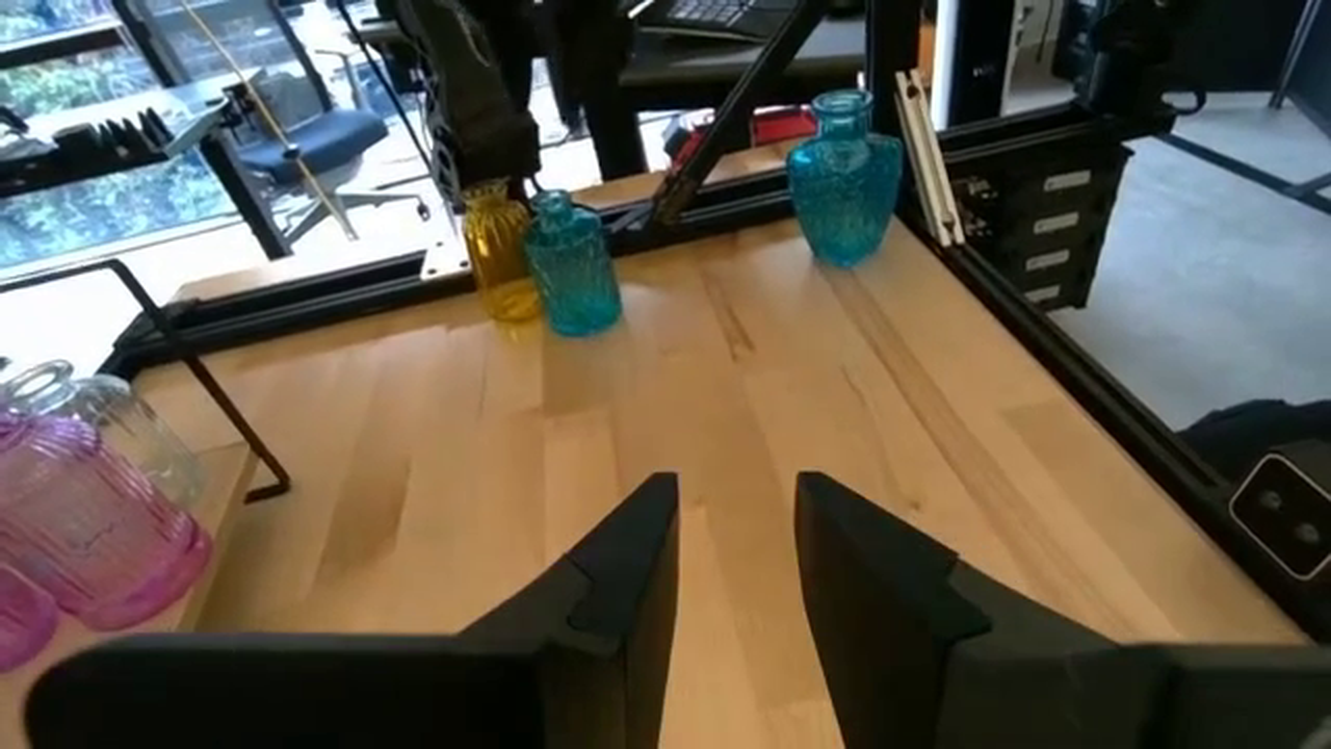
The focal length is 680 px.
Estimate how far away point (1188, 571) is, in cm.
31.4
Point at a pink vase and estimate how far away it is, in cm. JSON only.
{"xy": [98, 539], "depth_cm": 31.1}
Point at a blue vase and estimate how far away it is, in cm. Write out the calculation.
Location: (843, 167)
Edges: (844, 90), (844, 265)
Size in the image = 265 - 90 = 175 px
True size ≈ 13.3 cm
Depth = focal length × true size / size in the image = 680 × 13.3 / 175 = 51.7 cm
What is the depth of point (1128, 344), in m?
1.555
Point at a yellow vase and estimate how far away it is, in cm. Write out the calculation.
Location: (496, 219)
Edges: (491, 181), (508, 322)
Size in the image = √((508 - 491)² + (322 - 181)²) = 142 px
True size ≈ 11.3 cm
Depth = focal length × true size / size in the image = 680 × 11.3 / 142 = 54.1 cm
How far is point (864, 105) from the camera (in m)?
0.483
